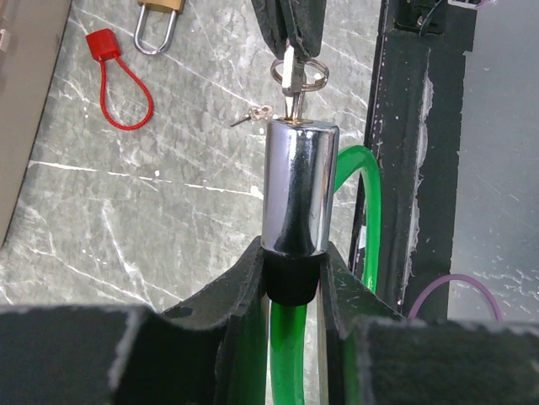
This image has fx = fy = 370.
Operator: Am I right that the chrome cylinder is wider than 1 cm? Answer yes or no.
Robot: Yes.
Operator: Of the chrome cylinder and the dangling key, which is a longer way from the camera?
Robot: The dangling key.
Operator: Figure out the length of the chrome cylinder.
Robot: 4.0 cm.
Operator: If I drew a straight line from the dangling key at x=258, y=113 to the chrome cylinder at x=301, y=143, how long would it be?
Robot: 39.2 cm.
